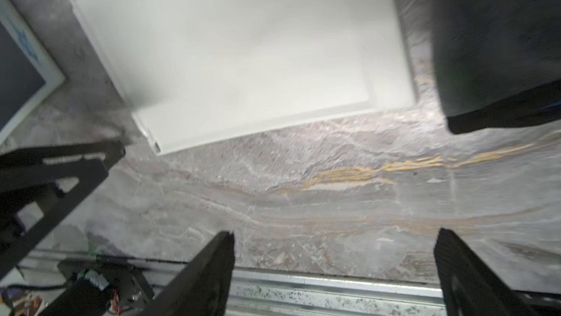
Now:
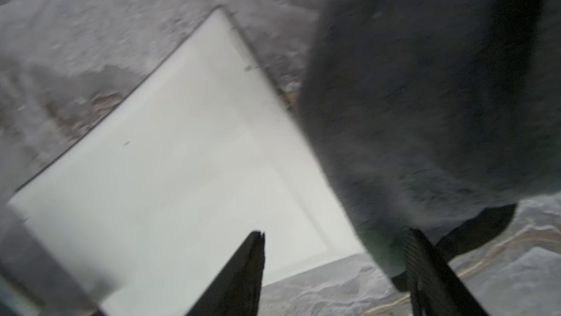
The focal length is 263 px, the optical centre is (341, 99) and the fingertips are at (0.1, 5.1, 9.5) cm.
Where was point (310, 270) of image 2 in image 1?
[345, 117]
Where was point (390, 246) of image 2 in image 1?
[471, 82]
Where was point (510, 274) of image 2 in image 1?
[553, 164]
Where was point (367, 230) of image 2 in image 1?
[452, 60]
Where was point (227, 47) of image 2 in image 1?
out of view
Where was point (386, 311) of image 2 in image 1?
[411, 169]
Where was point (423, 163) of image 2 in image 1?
out of view
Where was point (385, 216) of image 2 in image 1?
[476, 53]
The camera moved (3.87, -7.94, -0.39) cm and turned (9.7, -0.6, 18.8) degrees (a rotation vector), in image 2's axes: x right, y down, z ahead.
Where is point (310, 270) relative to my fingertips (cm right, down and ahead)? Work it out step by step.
Same point in image 1: (345, 117)
Lens distortion: small, but non-square pixels can throw off triangulation
Depth ≈ 18.6 cm
Right of the camera ≈ -2.2 cm
Down from the camera ≈ 11.3 cm
Offset = (right, down, depth) - fingertips = (-2.2, 11.3, 18.6) - (0.1, 5.1, 9.5) = (-2.3, 6.2, 9.1) cm
Would the fingertips close on that exact spot? no
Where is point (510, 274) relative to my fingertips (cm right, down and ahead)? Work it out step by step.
Same point in image 1: (553, 164)
Lens distortion: small
Corrected for the turn = (553, 164) rotated by (-9.7, 0.6, -18.8) degrees = (582, 136)
Disparity in y = 136 - 274 = -138 px
Pixels from centre = 136 - 99 = 37 px
Depth = (focal length · move down - pixels from centre · move ahead) / disparity = (263 · (-7.94) - 37 · (-0.39)) / (-138) = (-2088.22 - (-14.43)) / (-138) = -2073.79 / (-138) = 15.0 cm
Right of the camera ≈ 9.6 cm
Down from the camera ≈ 9.3 cm
Offset = (right, down, depth) - fingertips = (9.6, 9.3, 15.0) - (0.1, 5.1, 9.5) = (9.5, 4.2, 5.5) cm
Would the fingertips close on that exact spot? no
